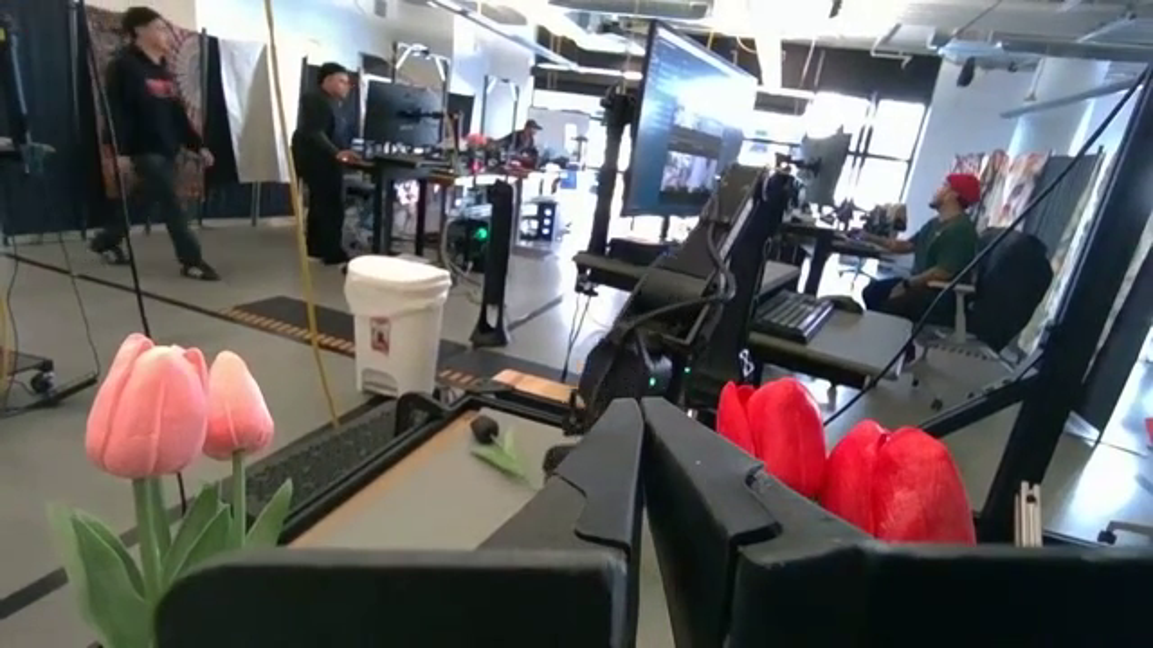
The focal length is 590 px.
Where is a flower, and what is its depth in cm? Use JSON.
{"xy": [150, 407], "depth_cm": 19.3}
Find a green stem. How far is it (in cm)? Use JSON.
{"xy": [238, 458], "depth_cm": 25.1}
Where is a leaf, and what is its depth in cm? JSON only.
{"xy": [206, 506], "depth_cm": 23.3}
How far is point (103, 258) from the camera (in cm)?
401.0
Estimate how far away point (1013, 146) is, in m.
4.807
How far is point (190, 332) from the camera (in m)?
3.106
